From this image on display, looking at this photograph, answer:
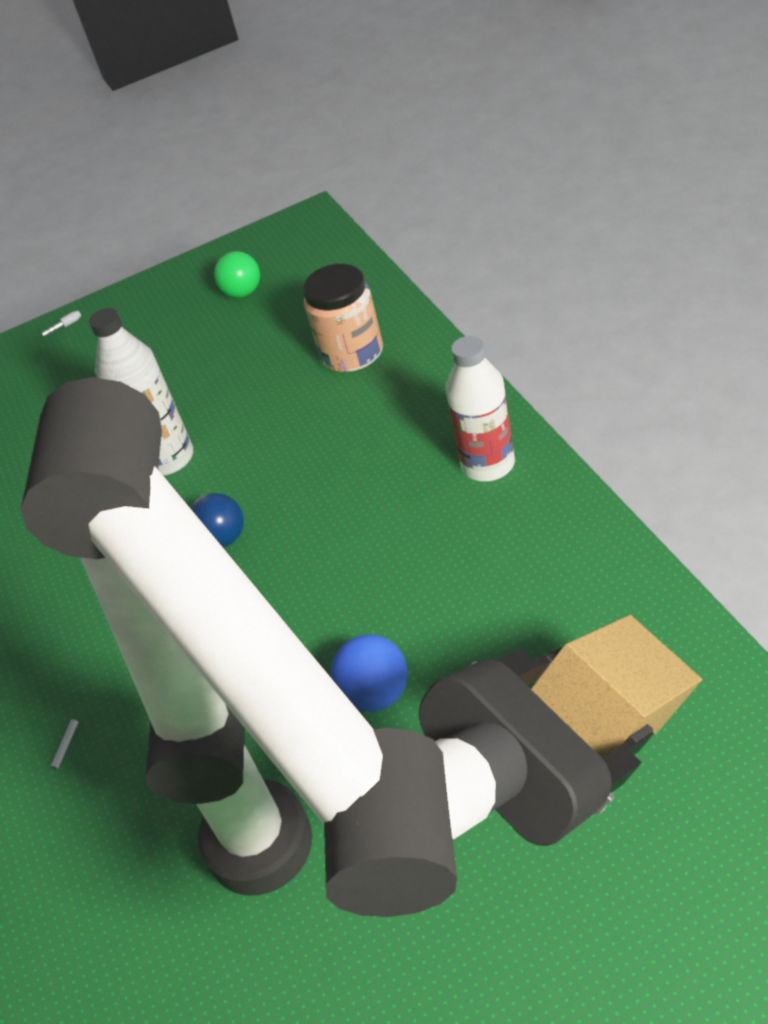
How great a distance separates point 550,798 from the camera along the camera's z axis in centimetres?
68.6

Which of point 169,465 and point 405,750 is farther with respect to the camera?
point 169,465

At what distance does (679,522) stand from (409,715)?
1.05 metres

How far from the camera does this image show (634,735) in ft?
2.59

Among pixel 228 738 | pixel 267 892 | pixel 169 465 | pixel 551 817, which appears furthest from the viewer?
pixel 169 465

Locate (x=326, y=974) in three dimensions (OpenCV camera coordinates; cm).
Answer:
(-4.3, 34.8, 87.7)

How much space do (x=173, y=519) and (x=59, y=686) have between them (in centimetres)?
56.1

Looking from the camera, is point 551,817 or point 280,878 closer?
point 551,817

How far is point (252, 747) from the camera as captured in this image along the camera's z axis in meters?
1.02

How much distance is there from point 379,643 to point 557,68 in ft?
7.96

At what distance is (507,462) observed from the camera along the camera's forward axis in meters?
1.18

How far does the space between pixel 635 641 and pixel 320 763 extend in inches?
13.73

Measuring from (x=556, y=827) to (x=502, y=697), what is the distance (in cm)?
8.3

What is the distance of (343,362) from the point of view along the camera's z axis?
132.5 cm

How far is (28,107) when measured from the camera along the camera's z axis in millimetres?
3445

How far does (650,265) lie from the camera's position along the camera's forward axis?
7.903 feet

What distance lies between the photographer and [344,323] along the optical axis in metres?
1.28

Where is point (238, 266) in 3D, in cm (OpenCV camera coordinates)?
(-17.9, -30.3, 143.9)

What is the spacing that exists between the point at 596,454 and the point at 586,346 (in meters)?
0.30

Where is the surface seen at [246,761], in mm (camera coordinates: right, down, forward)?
(-101, 183, 857)

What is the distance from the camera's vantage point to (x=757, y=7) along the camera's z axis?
9.972ft

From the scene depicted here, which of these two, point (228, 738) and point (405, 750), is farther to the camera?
point (228, 738)

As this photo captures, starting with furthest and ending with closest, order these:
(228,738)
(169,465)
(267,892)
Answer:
(169,465) → (267,892) → (228,738)
